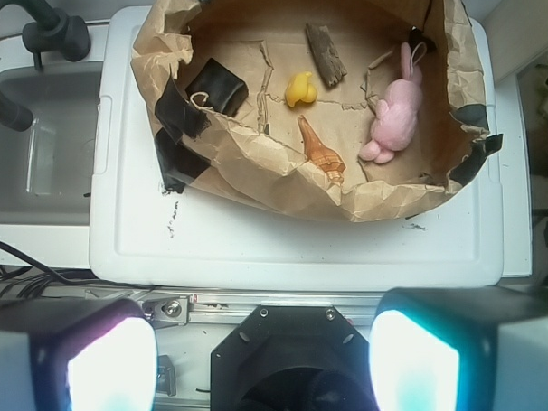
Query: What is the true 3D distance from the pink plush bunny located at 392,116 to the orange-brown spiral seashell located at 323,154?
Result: 7 cm
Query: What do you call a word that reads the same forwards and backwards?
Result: A palindrome
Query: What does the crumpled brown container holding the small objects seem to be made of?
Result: Brown paper
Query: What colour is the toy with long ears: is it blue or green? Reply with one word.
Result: Pink
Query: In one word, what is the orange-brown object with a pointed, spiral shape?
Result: Seashell
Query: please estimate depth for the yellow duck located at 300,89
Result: 29 cm
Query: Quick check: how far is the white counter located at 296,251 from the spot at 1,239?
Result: 31 cm
